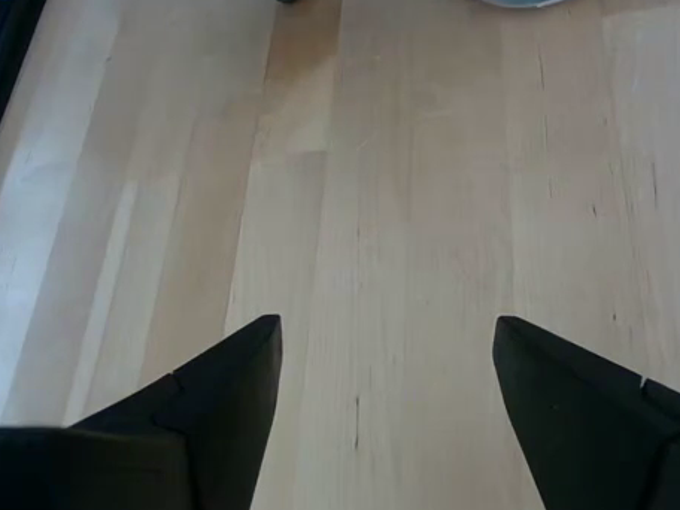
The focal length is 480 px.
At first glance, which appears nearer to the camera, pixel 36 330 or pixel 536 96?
pixel 536 96

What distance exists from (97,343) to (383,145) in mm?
194

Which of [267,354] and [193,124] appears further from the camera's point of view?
[193,124]

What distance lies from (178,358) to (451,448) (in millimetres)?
143

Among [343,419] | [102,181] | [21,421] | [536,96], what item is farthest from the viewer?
[102,181]

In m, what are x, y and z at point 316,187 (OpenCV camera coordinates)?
(-0.012, -0.037, 0.262)

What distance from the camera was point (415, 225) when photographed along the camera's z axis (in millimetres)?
234

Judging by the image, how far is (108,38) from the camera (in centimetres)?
37.7

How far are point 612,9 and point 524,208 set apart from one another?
118 mm

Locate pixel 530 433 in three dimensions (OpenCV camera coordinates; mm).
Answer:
(32, 30, 82)

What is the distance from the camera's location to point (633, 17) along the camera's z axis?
0.779 feet

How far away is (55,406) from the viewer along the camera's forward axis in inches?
10.38

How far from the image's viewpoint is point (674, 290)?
189 millimetres

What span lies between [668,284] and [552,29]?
143mm

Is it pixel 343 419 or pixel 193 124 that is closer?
pixel 343 419

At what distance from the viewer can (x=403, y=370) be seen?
21.1cm

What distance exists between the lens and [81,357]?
0.888ft

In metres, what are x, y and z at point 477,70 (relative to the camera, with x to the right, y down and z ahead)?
(0.073, -0.097, 0.255)

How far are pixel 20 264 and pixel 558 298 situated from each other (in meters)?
0.323

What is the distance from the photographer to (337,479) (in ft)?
0.667

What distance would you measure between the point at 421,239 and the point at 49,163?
278mm

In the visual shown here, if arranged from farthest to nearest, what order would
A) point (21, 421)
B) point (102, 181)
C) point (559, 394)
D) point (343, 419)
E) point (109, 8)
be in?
point (109, 8) → point (102, 181) → point (21, 421) → point (343, 419) → point (559, 394)

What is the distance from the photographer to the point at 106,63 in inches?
14.39
